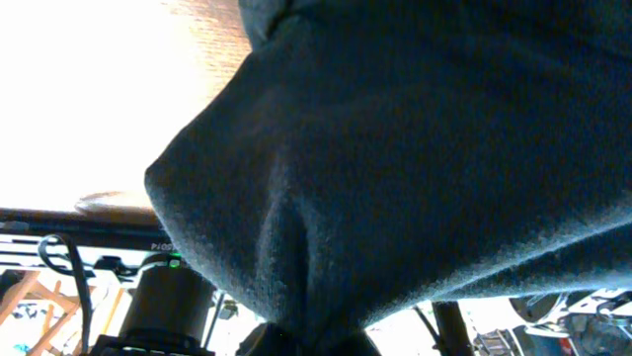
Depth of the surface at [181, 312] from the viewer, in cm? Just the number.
24.3
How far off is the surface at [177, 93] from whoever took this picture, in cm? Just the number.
19.3
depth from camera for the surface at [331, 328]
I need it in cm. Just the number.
6.3
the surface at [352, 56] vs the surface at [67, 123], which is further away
surface at [67, 123]
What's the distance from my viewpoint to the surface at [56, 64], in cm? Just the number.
18.1
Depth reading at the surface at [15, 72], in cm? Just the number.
18.5
